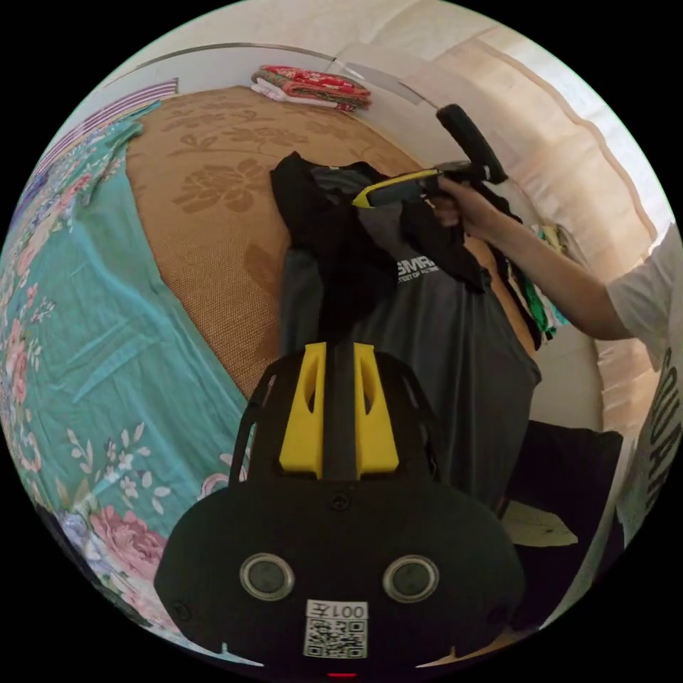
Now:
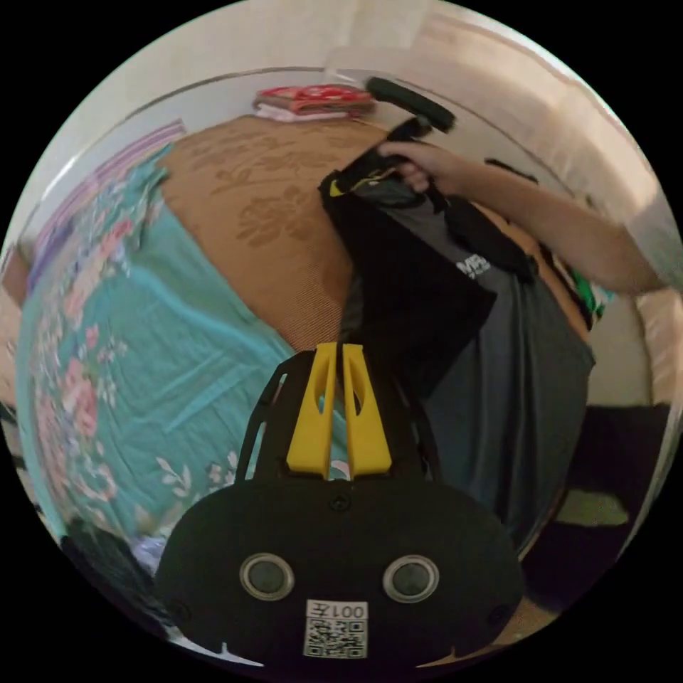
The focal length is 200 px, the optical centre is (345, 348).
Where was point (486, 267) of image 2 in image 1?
[433, 269]
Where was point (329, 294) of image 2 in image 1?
[247, 270]
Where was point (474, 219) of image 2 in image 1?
[433, 222]
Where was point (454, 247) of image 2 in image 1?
[404, 246]
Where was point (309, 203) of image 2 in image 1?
[258, 177]
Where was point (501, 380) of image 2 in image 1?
[431, 387]
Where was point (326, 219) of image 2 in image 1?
[271, 194]
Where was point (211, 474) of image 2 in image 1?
[108, 452]
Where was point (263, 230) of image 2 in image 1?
[202, 197]
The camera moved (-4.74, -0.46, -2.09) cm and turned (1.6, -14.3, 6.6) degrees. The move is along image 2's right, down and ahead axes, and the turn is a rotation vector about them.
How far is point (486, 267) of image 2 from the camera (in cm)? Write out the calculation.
Match in image 1: (433, 269)
Lens distortion: too large to triangulate
Estimated depth ≈ 31.9 cm
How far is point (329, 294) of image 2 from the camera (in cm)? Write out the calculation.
Match in image 1: (247, 270)
Lens distortion: too large to triangulate
Estimated depth ≈ 25.0 cm
